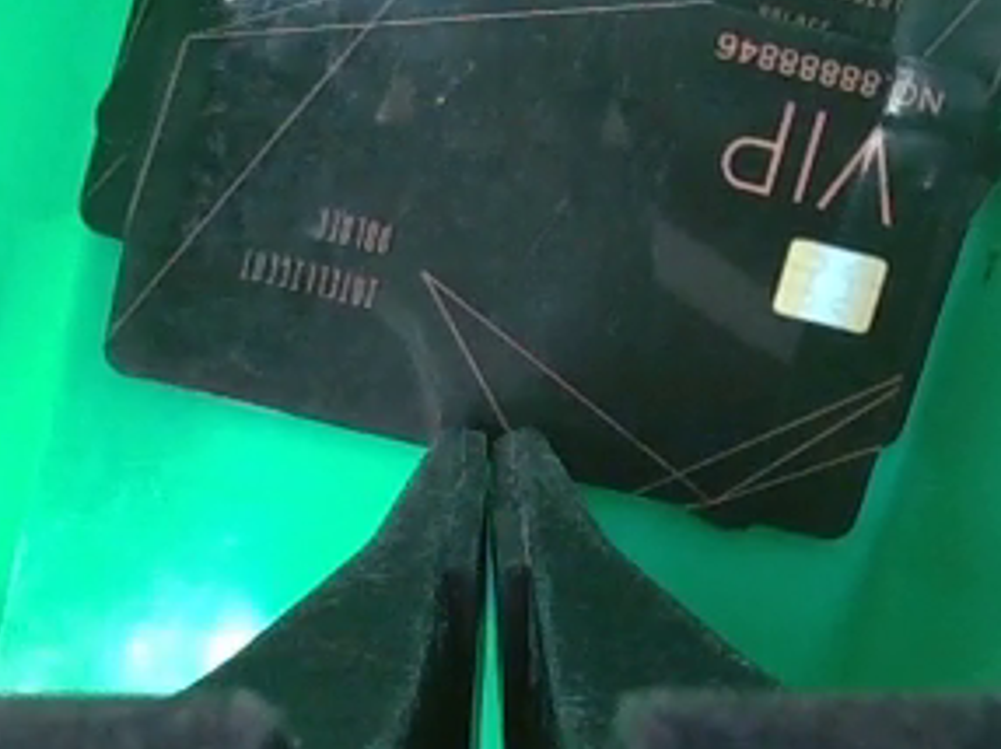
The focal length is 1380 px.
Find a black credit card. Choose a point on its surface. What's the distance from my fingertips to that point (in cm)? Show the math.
Where the fingertips would meet: at (488, 458), depth ≈ 15.0 cm
Black credit card: at (572, 204), depth ≈ 14.7 cm
Ahead = object depth - fingertip depth = 14.7 - 15.0 = -0.3 cm
Right of the fingertips ≈ 0.9 cm
Down from the fingertips ≈ -2.7 cm
Total distance = √(ahead² + right² + down²) = √((-0.3)² + 0.9² + (-2.7)²) = 2.9 cm
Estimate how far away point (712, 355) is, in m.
0.149
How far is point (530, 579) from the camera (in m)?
0.099
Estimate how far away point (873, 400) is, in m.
0.151
